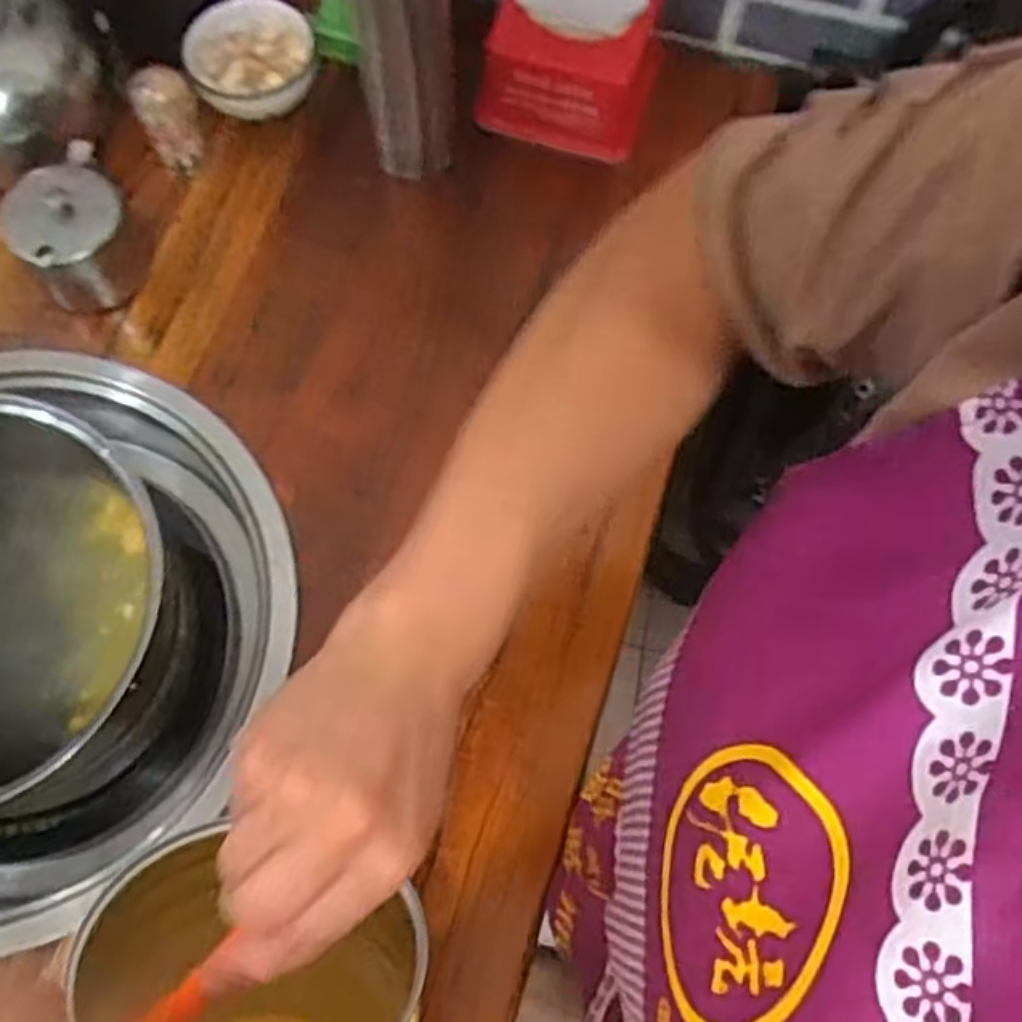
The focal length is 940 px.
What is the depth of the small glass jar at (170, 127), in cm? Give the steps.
Opposite edges: (143, 68), (197, 168)
Actual size: about 8.4 cm
Size in pixels = sqrt((197 - 143)^2 + (168 - 68)^2) = 114 px
Depth = focal length * actual size / size in pixels = 940 * 8.4 / 114 = 69.3 cm
